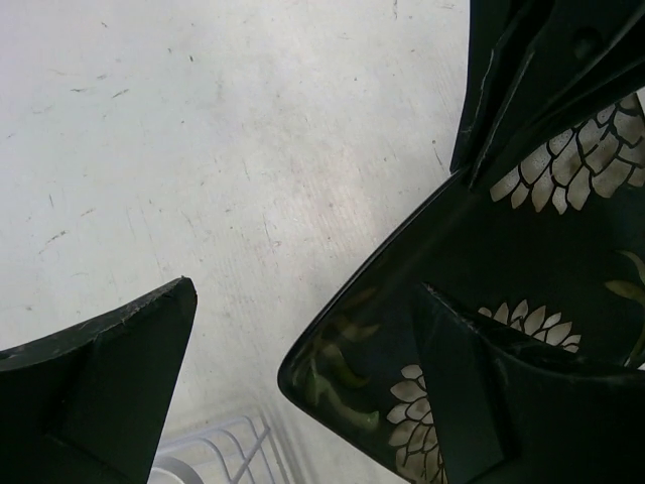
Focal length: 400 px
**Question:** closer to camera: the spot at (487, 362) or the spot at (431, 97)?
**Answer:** The spot at (487, 362).

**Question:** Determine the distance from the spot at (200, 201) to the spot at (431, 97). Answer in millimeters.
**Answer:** 188 mm.

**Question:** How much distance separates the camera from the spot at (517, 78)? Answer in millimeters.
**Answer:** 120 mm.

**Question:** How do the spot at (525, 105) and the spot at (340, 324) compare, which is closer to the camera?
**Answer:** The spot at (525, 105).

